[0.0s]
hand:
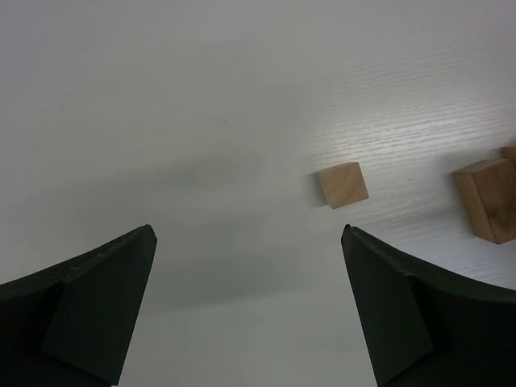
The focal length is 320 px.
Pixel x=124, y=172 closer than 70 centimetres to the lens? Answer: yes
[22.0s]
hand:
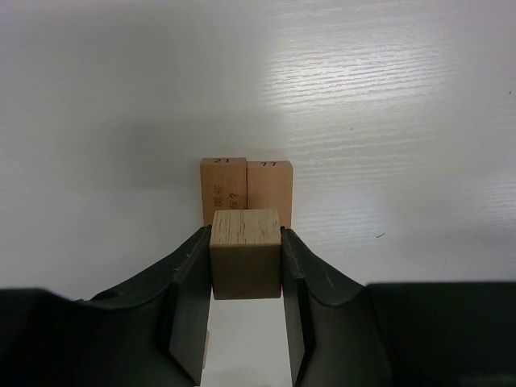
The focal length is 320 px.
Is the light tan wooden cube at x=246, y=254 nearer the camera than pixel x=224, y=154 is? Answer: yes
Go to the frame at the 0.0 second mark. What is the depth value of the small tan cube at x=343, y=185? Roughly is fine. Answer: 24 centimetres
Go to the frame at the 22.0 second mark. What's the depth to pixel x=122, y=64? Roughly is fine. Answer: 16 centimetres
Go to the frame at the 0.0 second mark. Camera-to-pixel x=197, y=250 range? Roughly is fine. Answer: 29 centimetres
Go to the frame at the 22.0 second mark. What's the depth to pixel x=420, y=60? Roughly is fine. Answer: 17 centimetres
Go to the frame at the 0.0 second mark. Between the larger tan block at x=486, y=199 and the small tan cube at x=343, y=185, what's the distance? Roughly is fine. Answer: 11 centimetres
